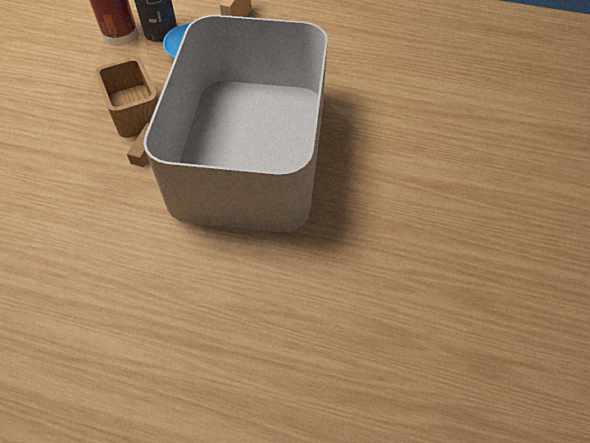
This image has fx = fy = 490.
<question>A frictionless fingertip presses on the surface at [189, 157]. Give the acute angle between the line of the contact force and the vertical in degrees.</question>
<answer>roughly 0°</answer>
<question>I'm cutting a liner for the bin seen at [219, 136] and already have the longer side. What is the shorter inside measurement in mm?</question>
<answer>roughly 171 mm</answer>
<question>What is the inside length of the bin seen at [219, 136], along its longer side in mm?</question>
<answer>roughly 243 mm</answer>
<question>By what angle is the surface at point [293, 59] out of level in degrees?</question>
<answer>roughly 90°</answer>
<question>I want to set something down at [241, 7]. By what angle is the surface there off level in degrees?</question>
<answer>roughly 90°</answer>
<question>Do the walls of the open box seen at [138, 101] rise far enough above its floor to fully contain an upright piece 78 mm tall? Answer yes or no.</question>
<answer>no</answer>
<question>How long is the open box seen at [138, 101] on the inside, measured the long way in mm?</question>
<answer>roughly 80 mm</answer>
